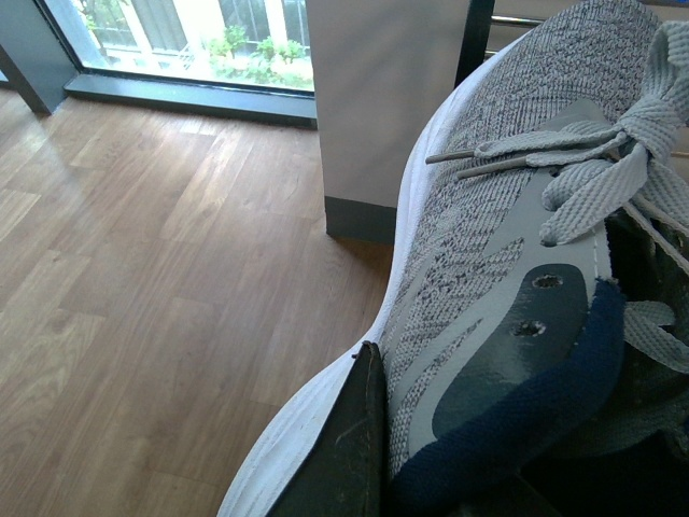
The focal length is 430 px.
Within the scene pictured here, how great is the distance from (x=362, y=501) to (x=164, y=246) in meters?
0.92

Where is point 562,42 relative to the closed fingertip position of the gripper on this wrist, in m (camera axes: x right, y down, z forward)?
(0.062, -0.093, 0.036)

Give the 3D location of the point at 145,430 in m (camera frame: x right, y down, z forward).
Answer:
(-0.313, 0.262, 0.673)

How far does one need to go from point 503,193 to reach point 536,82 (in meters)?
0.06

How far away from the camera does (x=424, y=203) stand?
0.13 m

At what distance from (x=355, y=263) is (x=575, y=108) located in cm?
73.0

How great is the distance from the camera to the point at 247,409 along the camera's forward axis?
0.68m

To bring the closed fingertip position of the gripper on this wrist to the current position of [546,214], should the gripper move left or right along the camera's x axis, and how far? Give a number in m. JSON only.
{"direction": "right", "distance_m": 0.032}

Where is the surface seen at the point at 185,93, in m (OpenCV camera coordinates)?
(-0.443, -0.478, 1.194)

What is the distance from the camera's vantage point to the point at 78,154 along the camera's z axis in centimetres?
109.2

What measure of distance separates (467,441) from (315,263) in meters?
0.79

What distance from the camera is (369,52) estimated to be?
52.7 centimetres

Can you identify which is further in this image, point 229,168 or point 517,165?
point 229,168

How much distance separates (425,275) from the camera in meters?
0.10

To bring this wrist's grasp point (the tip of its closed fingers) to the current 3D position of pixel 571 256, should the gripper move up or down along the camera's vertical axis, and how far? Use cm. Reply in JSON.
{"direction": "up", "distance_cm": 2.3}

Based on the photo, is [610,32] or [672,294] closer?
[672,294]

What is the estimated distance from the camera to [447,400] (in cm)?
6.7

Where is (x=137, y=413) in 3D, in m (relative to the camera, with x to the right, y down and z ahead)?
(-0.334, 0.240, 0.690)

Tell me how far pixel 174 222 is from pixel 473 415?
962 millimetres

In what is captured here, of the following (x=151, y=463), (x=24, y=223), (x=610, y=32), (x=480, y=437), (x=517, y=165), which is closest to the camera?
(x=480, y=437)

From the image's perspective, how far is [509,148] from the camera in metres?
0.11

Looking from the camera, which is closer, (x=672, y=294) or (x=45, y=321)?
(x=672, y=294)

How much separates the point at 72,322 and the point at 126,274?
12.9 centimetres

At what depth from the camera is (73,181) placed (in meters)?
1.03

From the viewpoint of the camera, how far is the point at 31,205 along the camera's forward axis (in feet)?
3.25

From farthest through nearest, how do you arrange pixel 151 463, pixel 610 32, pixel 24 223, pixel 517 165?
1. pixel 24 223
2. pixel 151 463
3. pixel 610 32
4. pixel 517 165

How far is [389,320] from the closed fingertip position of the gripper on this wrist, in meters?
0.01
